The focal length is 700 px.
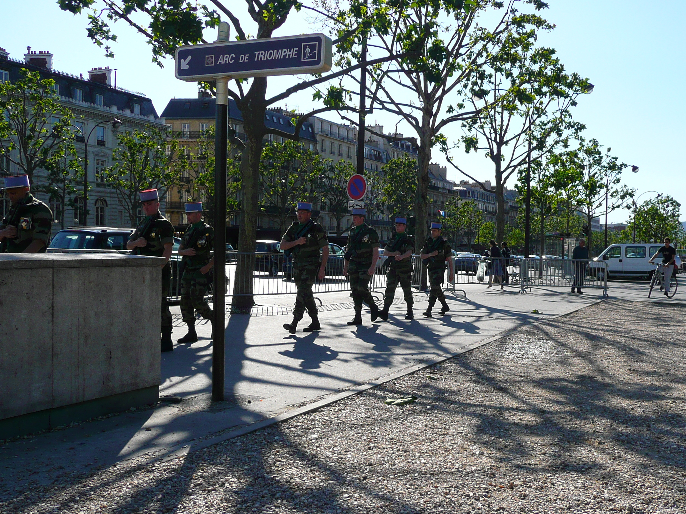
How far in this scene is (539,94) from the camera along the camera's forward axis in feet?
86.1

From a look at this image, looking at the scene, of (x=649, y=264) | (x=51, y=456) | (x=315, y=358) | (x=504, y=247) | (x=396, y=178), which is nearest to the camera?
(x=51, y=456)

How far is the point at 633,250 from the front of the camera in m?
37.1

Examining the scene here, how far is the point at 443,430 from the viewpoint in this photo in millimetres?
4561

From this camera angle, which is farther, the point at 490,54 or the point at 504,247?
the point at 504,247

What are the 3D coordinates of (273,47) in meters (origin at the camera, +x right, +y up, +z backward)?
(-0.47, 1.43, -4.82)

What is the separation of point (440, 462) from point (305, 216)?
588 centimetres

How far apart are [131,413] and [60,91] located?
197 feet

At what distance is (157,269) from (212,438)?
1.44 m

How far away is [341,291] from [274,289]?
106 inches

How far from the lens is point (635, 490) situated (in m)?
3.36

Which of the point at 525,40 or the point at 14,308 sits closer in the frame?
the point at 14,308

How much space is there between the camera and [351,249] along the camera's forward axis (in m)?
10.6

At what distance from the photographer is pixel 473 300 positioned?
54.8 feet

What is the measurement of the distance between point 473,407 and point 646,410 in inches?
51.2

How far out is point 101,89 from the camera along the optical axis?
63105mm

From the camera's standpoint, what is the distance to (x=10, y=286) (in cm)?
407

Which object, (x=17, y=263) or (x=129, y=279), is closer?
(x=17, y=263)

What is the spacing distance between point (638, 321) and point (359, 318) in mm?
5232

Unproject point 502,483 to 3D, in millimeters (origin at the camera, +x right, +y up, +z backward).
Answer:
(807, -1145, -3495)

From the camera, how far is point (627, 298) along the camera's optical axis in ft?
63.7

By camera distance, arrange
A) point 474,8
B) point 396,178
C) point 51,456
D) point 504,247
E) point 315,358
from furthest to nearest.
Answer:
point 396,178
point 504,247
point 474,8
point 315,358
point 51,456

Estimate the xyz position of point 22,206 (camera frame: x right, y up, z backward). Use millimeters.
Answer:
(-2923, 464, -6618)
